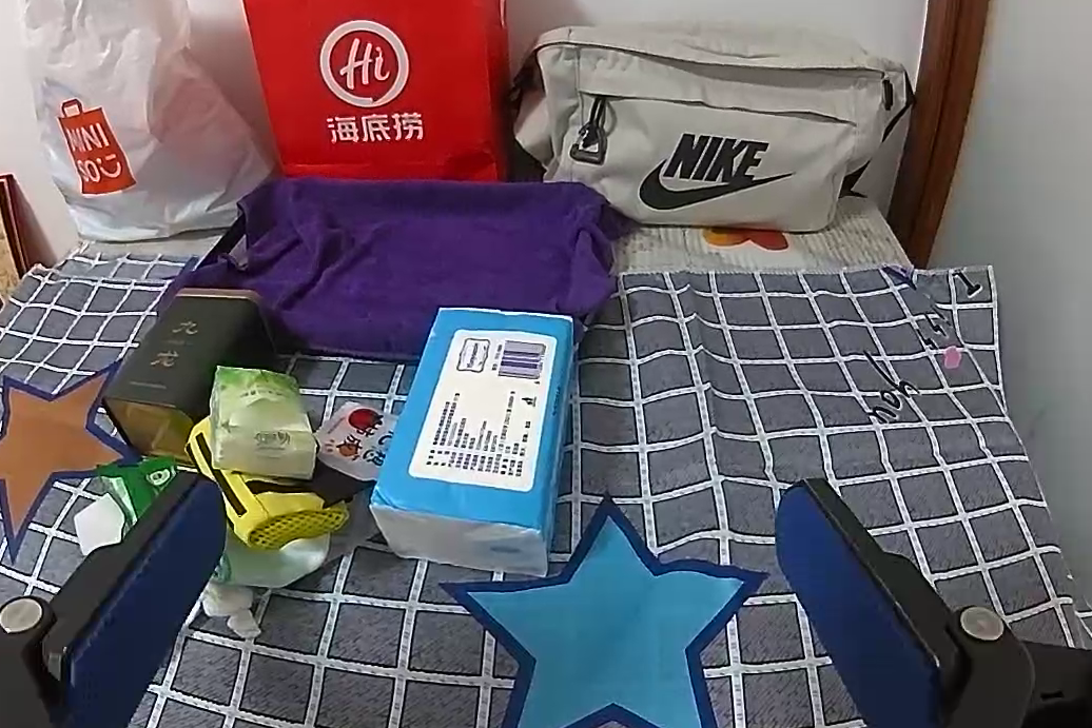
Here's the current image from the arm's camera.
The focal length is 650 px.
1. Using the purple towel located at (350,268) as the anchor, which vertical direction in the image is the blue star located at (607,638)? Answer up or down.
down
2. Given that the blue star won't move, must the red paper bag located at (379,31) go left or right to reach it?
right
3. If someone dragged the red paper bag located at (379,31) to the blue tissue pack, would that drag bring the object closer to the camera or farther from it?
closer
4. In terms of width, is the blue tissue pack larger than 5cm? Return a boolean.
True
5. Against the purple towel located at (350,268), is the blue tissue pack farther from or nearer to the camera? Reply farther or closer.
closer
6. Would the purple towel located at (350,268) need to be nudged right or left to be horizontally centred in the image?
right
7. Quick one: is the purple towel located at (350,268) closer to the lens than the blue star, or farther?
farther
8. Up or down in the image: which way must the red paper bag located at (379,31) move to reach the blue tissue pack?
down
